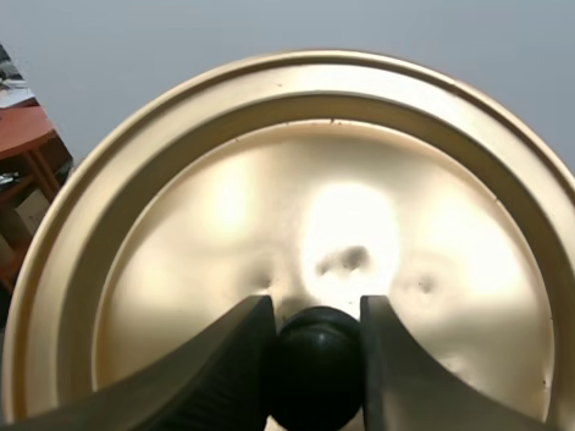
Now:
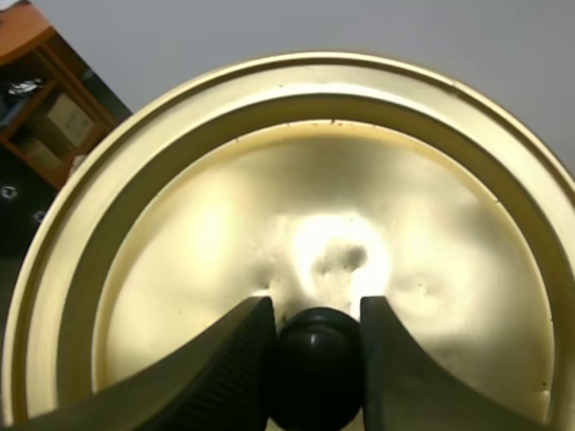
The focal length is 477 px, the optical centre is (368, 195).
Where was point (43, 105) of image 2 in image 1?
[14, 199]
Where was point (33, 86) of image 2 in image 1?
[9, 178]
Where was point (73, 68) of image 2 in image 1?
[53, 164]
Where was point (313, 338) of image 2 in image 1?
moved
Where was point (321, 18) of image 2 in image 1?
hidden
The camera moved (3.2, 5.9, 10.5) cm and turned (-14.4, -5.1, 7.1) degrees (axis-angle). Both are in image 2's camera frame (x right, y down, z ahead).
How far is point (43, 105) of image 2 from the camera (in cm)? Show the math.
Match in image 1: (14, 199)
Lens distortion: too large to triangulate
Estimated depth ~ 208.7 cm
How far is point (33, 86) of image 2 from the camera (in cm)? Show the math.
Match in image 1: (9, 178)
Lens distortion: too large to triangulate
Estimated depth ~ 207.6 cm
